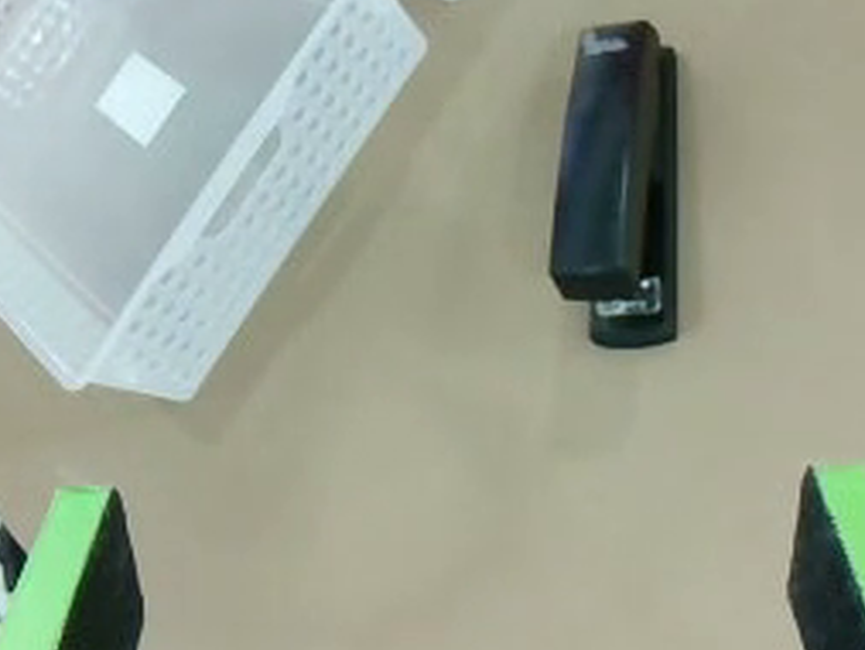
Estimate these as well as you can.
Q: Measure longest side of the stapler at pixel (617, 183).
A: Approx. 119 mm.
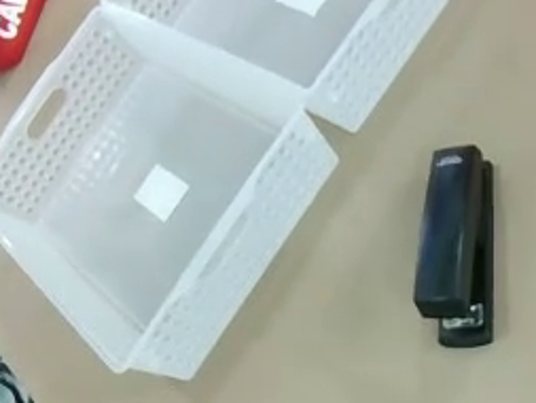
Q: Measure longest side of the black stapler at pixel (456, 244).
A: Approx. 119 mm.
